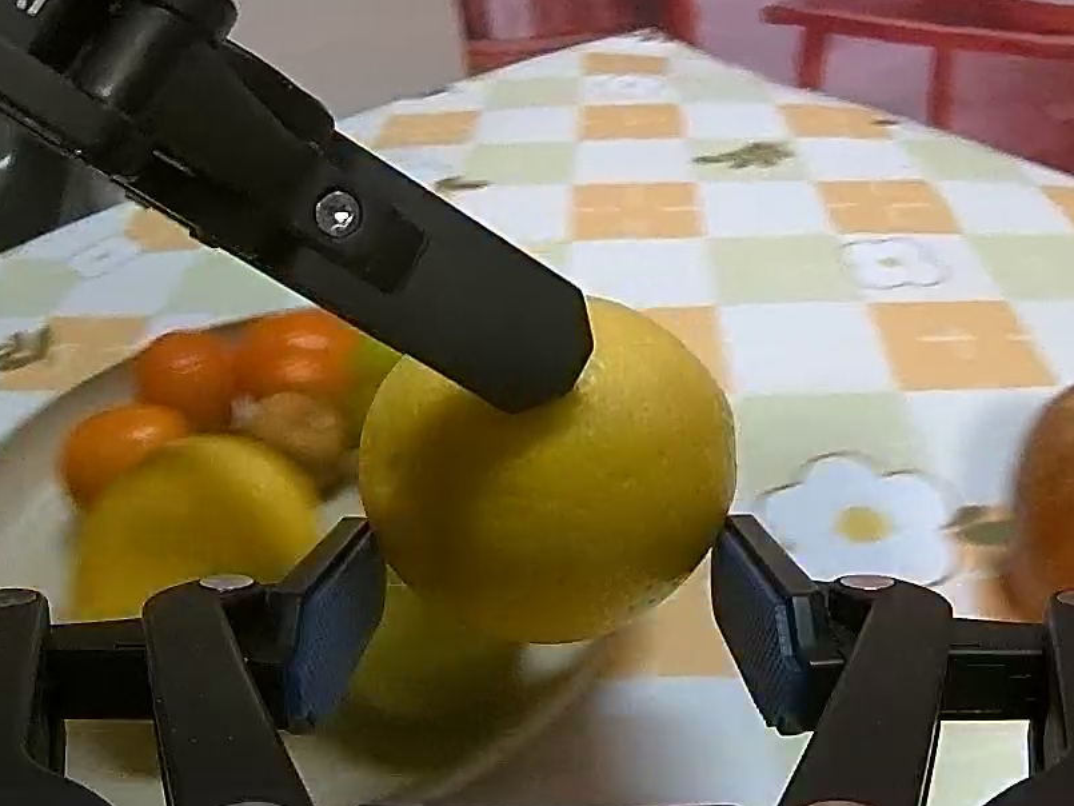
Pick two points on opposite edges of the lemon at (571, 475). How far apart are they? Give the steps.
Physical span ~ 5.0 cm
Endpoints: (377, 535), (733, 426)
Span in pixels = sqrt((733 - 377)**2 + (535 - 426)**2) = 372 px
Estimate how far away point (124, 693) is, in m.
0.08
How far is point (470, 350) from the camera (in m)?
0.12
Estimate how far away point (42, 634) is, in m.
0.08
